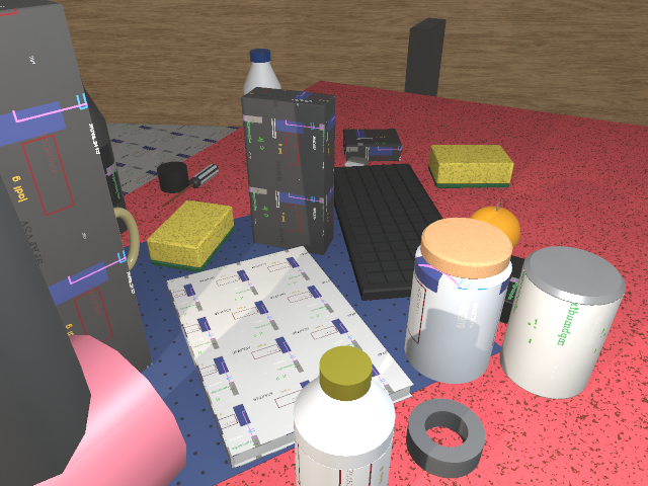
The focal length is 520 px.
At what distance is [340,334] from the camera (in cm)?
47.7

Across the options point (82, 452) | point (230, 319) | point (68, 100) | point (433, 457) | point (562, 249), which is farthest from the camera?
point (230, 319)

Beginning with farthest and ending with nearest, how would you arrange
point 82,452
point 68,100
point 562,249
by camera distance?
point 562,249
point 68,100
point 82,452

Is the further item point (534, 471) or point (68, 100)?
point (534, 471)

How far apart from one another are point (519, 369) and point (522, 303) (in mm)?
61

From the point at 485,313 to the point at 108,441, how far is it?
0.281m

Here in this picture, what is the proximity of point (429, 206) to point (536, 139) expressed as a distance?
361mm

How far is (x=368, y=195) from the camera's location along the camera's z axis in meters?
0.706

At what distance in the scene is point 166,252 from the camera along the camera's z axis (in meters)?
0.577

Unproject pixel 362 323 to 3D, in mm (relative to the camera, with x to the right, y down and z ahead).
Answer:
(37, 76, 490)

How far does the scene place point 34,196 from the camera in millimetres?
331

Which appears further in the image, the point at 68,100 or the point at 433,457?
the point at 433,457

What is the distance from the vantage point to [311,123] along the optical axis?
1.725 feet

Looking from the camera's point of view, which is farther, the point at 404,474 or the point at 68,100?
the point at 404,474

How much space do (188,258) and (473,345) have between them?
0.318 metres

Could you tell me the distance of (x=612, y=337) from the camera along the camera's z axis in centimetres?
49.8

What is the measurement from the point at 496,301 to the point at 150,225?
1.480ft

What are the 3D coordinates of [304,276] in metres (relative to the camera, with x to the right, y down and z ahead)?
(-0.021, 0.036, 0.551)

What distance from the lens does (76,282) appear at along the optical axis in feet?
1.235

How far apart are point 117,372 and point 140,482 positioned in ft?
0.168

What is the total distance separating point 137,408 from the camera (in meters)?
0.241

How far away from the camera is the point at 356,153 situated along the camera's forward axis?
0.826m

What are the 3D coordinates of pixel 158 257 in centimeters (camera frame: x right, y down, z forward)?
(-18.6, 1.7, 58.4)
